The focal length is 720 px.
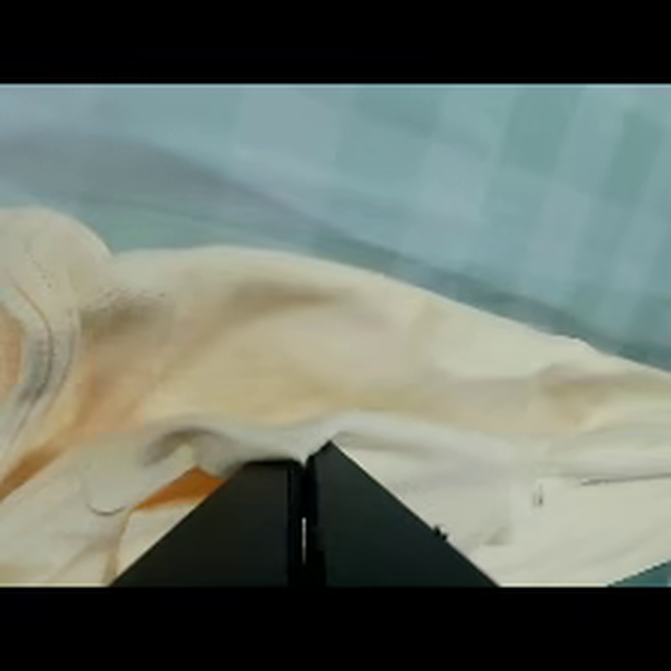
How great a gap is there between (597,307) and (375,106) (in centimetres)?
19.2

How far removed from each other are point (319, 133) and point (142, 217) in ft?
0.199

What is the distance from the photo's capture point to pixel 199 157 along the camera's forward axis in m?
0.194

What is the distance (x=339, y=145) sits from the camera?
0.225 meters

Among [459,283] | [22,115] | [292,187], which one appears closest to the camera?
[22,115]

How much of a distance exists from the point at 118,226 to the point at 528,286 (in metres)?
0.195

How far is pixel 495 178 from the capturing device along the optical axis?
0.911 ft

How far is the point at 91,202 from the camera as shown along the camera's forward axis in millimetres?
183

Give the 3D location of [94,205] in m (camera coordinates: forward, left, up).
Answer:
(0.183, 0.056, 0.036)

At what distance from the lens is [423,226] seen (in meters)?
0.261

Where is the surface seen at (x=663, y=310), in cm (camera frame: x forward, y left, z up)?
(41.3, -20.1, 2.1)

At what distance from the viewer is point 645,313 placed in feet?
1.313

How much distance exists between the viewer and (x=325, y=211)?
23.0 cm

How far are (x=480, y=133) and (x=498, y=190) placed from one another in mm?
27

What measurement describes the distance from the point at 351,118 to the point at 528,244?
0.385 ft

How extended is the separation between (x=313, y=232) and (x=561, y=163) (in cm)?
13.2

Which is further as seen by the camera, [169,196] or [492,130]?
[492,130]

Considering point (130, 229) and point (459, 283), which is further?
point (459, 283)

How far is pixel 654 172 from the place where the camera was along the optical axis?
0.351 metres

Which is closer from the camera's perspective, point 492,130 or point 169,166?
point 169,166

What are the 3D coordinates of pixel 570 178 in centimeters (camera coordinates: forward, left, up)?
(30.9, -11.1, 7.3)

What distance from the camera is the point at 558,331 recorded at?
0.346 meters

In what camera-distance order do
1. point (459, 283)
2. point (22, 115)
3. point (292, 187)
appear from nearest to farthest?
1. point (22, 115)
2. point (292, 187)
3. point (459, 283)
